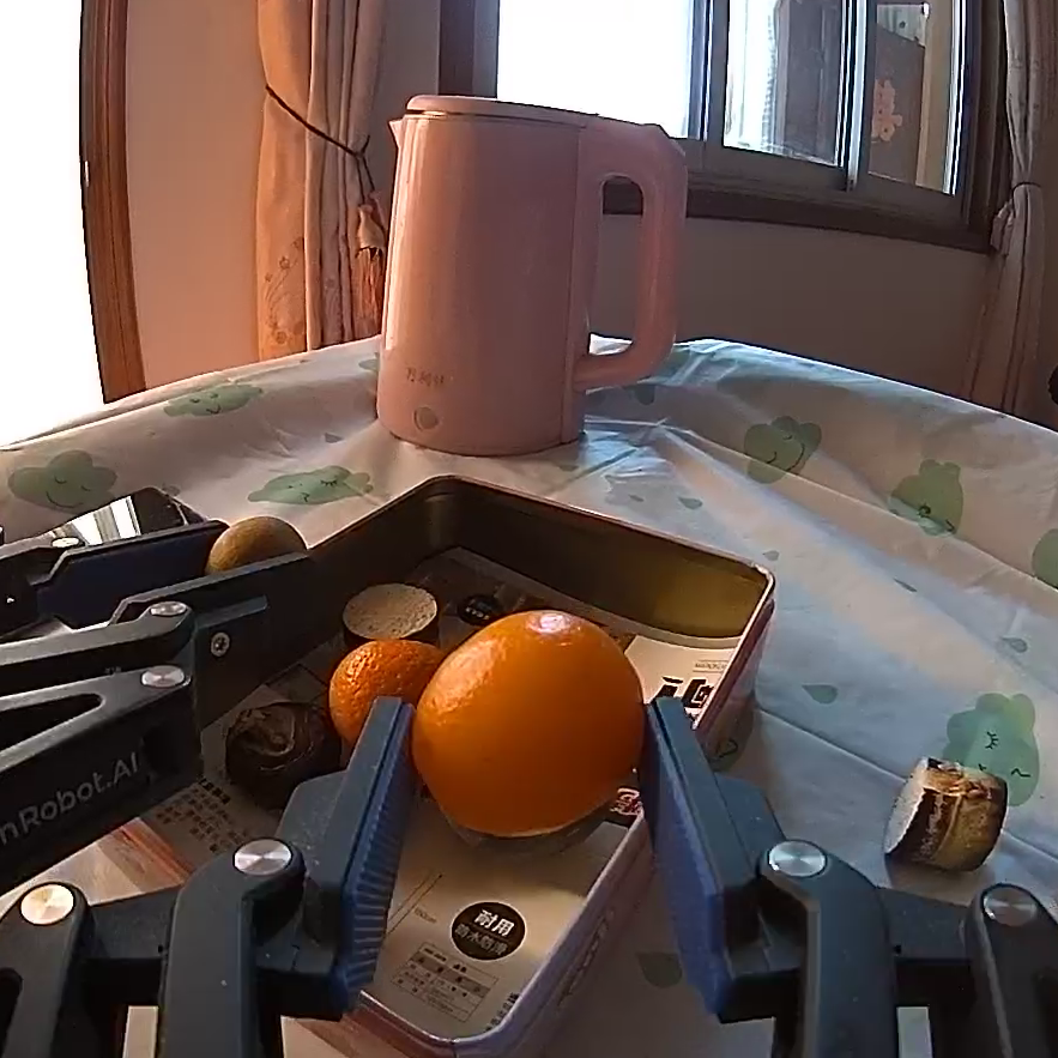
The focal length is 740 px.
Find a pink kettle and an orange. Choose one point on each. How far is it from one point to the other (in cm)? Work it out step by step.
Pink kettle: at (489, 362), depth ≈ 42.8 cm
Orange: at (529, 725), depth ≈ 10.7 cm
Difference across the image ≈ 12.8 cm
Depth difference = 42.8 − 10.7 = 32.1 cm
Straight-line distance = √(difference across the image² + depth difference²) = √(12.8² + 32.1²) = 34.6 cm
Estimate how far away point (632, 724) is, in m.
0.111
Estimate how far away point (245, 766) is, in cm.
19.9
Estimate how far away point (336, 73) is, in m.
0.827
